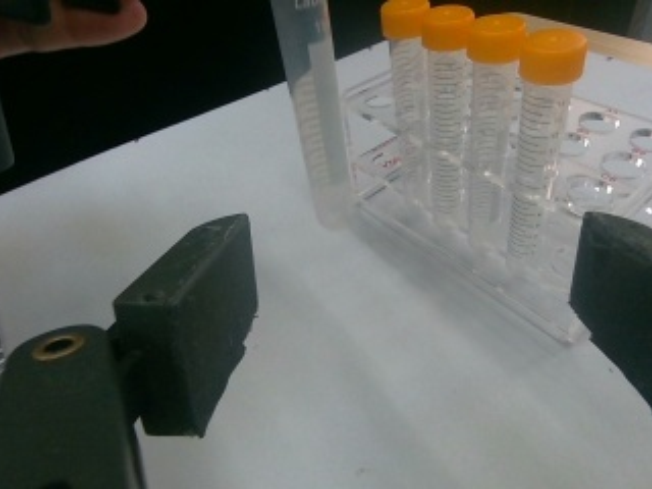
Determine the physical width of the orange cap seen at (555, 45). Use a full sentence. From the image, the width of the orange cap seen at (555, 45) is estimated at 1.9cm.
